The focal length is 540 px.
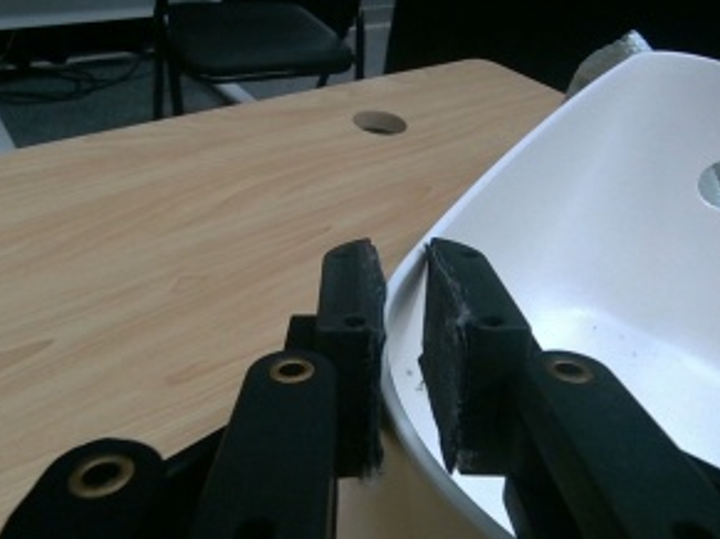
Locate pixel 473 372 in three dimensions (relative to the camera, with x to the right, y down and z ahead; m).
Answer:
(0.016, 0.015, 0.077)

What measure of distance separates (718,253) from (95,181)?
0.369 metres

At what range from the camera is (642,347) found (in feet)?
0.863

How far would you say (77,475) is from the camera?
0.056m

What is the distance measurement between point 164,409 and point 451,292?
191 mm

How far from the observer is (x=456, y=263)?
9.6cm

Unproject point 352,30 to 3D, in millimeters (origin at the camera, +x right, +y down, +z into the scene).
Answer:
(-20, -622, 1396)

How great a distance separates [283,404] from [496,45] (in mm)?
1267

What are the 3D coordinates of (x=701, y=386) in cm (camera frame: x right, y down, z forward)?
(15.8, 5.5, 25.1)

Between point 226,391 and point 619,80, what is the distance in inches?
8.69

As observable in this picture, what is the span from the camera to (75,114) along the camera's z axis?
1.633 metres

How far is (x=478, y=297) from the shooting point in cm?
8.4

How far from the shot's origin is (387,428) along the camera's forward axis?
0.278 ft

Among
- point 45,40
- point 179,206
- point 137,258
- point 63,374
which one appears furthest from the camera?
point 45,40

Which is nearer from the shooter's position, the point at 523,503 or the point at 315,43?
the point at 523,503

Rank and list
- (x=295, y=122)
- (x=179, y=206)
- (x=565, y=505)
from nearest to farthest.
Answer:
1. (x=565, y=505)
2. (x=179, y=206)
3. (x=295, y=122)

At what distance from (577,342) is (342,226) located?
16.7cm

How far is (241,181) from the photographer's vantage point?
1.273 ft

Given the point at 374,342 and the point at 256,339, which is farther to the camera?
the point at 256,339

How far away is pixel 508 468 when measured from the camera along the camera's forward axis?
79 millimetres

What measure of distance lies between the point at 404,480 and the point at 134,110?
1.853m

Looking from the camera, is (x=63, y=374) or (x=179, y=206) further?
(x=179, y=206)

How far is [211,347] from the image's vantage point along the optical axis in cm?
26.8
